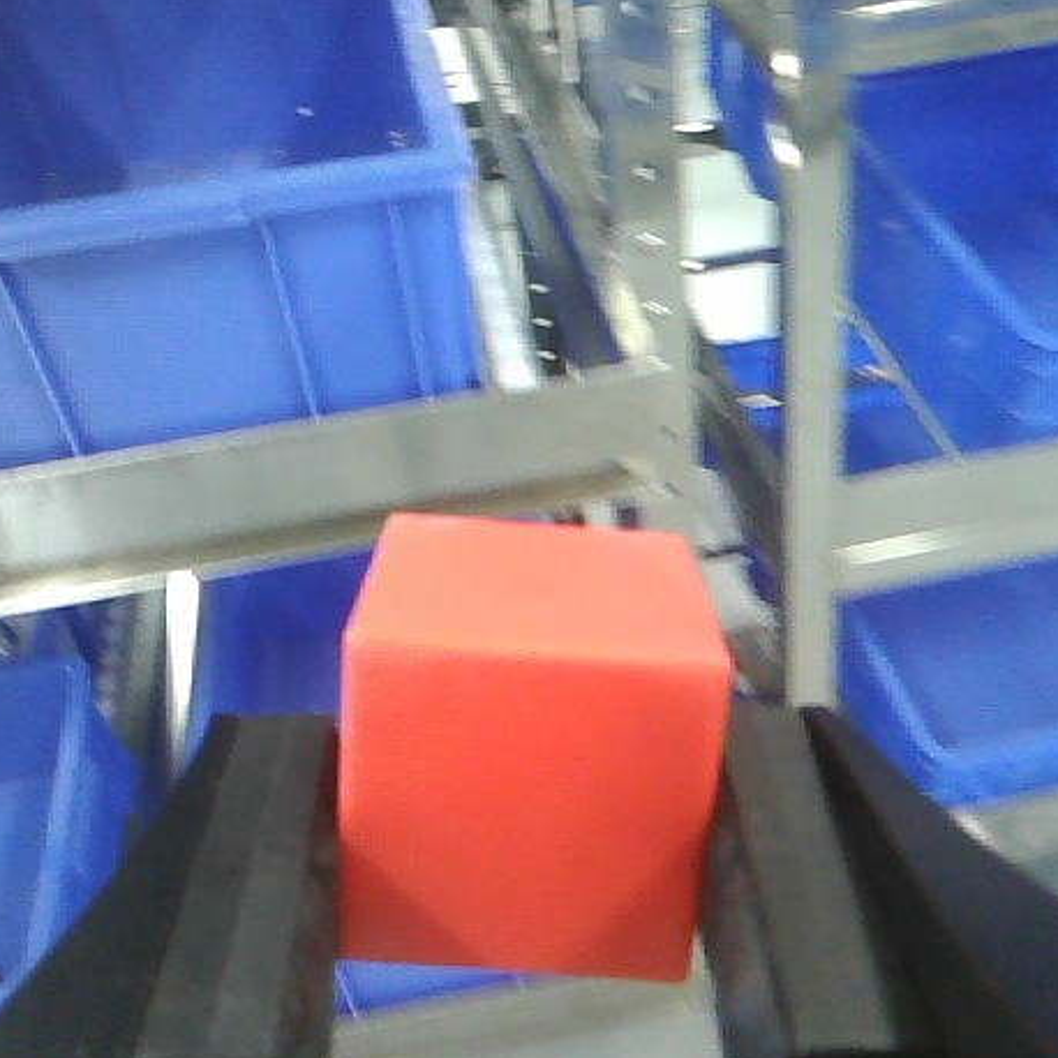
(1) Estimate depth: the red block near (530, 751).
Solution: 10.1 cm
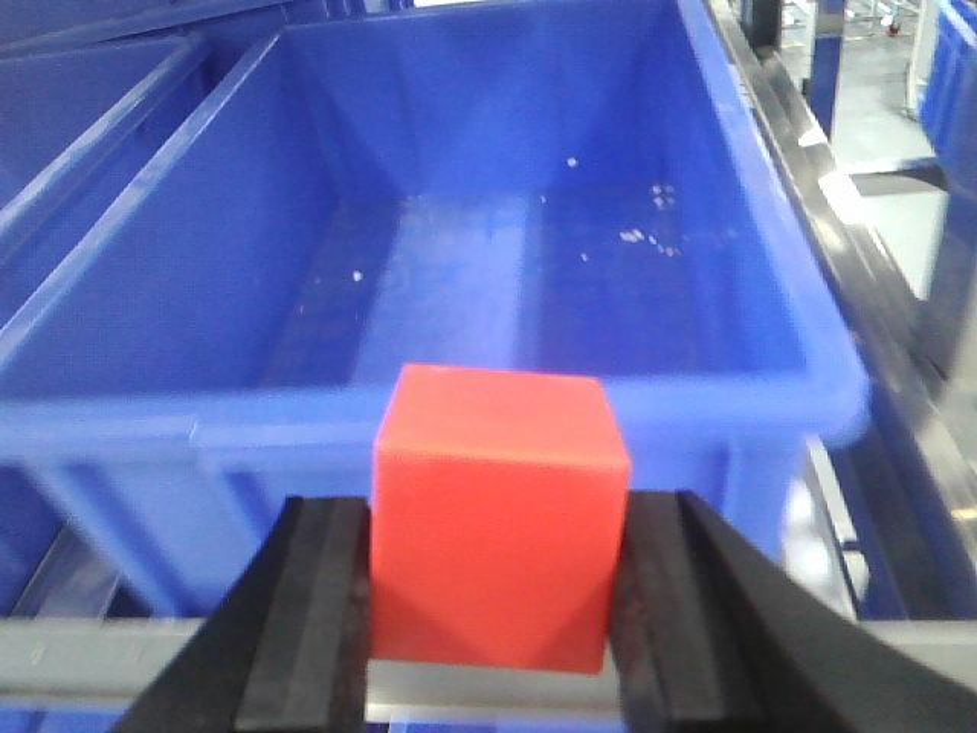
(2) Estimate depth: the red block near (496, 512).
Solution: 10.0 cm
